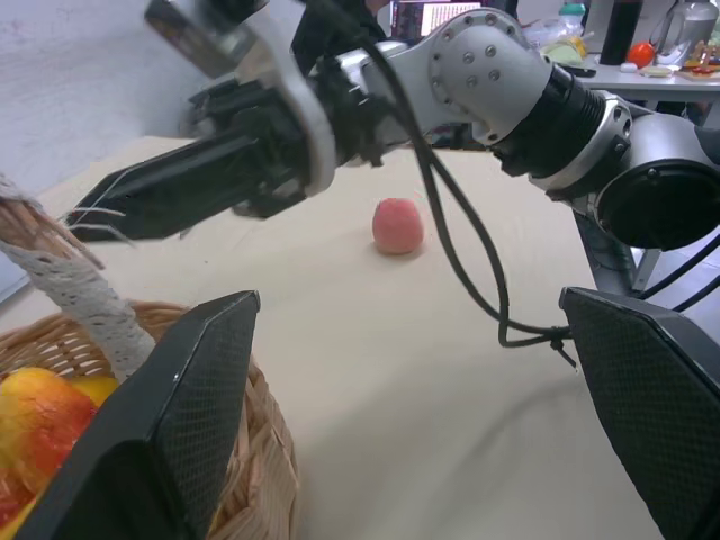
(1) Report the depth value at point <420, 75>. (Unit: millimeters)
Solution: 231
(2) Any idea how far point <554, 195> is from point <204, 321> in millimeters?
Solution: 251
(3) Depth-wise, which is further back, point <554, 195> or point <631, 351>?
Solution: point <554, 195>
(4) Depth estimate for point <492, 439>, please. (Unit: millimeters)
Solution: 317
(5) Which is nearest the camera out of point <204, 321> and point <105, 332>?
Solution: point <204, 321>
